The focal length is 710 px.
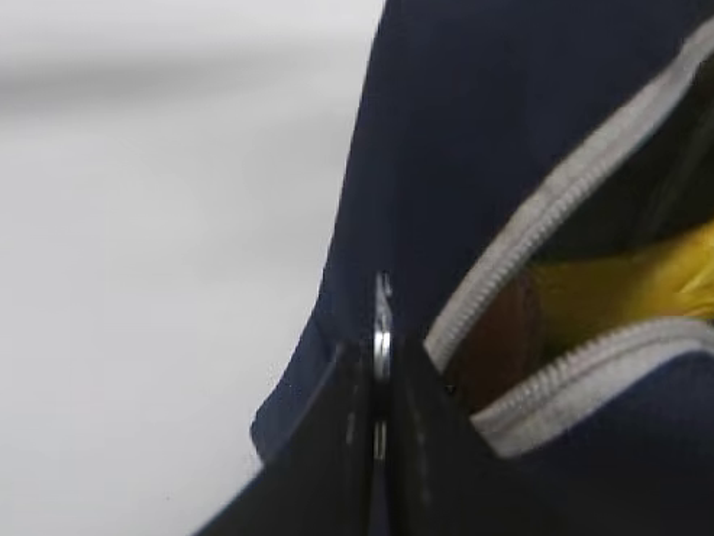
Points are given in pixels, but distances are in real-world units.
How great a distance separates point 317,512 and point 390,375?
3.4 cm

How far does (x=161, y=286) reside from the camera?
13.42 inches

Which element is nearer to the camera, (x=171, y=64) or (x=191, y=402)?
(x=191, y=402)

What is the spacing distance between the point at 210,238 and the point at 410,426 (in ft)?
0.970

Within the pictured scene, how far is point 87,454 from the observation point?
27.1 cm

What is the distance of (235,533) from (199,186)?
35.1 cm

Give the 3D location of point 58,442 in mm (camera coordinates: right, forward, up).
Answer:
(-110, 272, -64)

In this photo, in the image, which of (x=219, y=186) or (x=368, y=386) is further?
(x=219, y=186)

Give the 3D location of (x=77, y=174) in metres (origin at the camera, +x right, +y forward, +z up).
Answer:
(-0.152, 0.394, 0.051)

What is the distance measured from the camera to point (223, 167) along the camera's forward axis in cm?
42.3

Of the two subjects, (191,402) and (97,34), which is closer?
(191,402)

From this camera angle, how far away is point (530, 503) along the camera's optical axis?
0.244 ft

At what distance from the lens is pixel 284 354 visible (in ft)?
1.049

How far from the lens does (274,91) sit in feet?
1.656

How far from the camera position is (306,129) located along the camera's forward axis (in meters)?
0.472

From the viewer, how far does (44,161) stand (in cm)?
39.9

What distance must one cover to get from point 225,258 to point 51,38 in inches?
10.27
